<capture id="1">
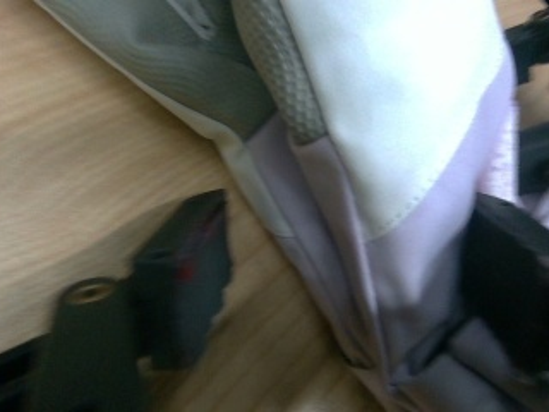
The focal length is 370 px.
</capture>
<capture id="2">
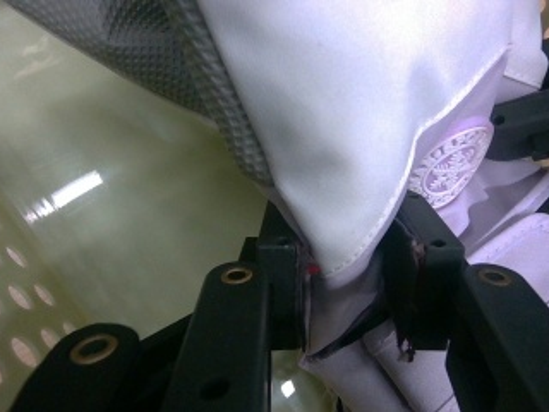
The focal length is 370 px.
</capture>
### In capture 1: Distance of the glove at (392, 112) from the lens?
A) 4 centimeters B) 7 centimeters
B) 7 centimeters

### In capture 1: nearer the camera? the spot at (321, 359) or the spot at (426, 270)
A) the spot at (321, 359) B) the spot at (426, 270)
B) the spot at (426, 270)

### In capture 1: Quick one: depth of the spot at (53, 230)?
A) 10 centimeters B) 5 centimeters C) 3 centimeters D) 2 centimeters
A) 10 centimeters

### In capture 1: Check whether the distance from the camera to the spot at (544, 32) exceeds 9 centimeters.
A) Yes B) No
A) Yes

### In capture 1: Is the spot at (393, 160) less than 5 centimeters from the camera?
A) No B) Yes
A) No

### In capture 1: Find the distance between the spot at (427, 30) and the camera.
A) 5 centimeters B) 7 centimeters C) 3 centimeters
B) 7 centimeters

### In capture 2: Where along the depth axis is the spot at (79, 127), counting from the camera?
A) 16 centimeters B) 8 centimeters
A) 16 centimeters

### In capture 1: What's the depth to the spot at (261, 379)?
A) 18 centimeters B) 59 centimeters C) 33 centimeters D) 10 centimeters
D) 10 centimeters

